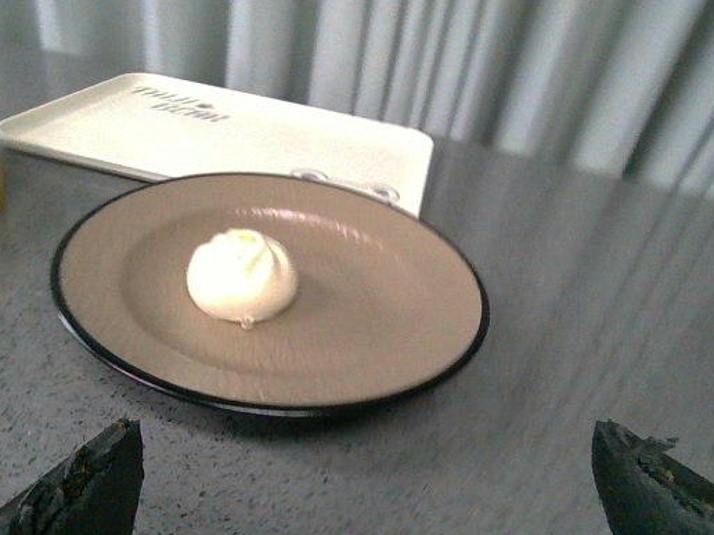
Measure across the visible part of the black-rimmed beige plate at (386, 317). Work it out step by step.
Actual span ≈ 20.8 cm
Opposite edges: (52, 266), (486, 322)
Span in pixels = √((486 − 52)² + (322 − 266)²) = 438 px
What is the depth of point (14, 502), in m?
0.077
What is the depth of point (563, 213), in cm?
53.1
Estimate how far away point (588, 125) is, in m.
0.669
